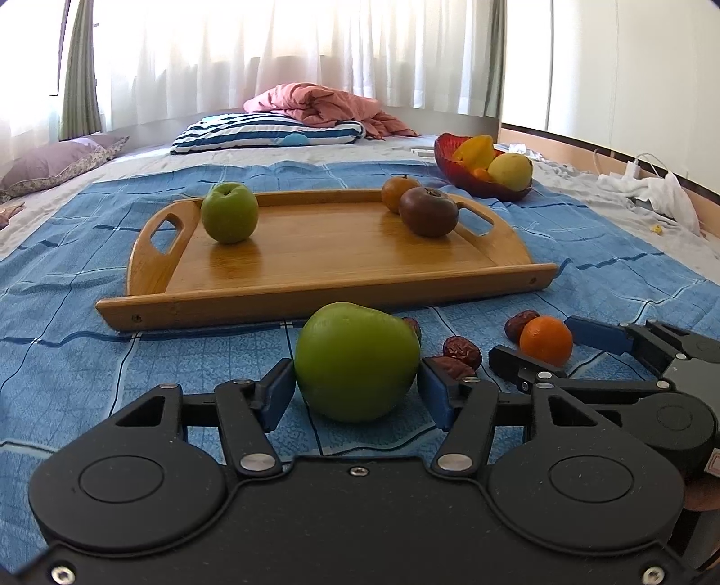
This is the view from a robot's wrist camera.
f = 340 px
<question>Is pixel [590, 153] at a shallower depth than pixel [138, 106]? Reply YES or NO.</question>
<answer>YES</answer>
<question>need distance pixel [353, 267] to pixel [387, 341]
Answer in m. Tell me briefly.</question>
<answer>Looks like 0.16 metres.</answer>
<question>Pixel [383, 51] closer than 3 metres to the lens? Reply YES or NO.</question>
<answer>YES</answer>
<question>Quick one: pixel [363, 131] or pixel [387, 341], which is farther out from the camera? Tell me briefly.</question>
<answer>It would be pixel [363, 131].</answer>
